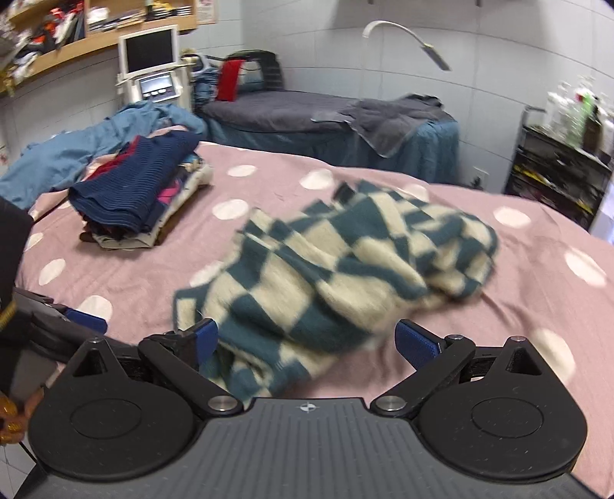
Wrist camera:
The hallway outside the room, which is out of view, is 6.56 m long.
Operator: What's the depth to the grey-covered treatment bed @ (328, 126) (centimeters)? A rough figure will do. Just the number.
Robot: 98
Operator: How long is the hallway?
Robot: The hallway is 6.56 m long.
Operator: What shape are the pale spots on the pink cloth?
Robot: The pale spots are round.
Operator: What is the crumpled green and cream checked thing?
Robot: A piece of checked cloth
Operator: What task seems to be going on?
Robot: A robot seems to be handling or folding cloth laid out on a covered surface.
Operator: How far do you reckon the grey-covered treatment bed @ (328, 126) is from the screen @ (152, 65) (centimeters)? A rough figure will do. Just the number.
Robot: 114
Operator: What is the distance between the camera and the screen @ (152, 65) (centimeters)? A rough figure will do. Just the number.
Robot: 119
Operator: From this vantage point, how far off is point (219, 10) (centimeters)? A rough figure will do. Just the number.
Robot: 195
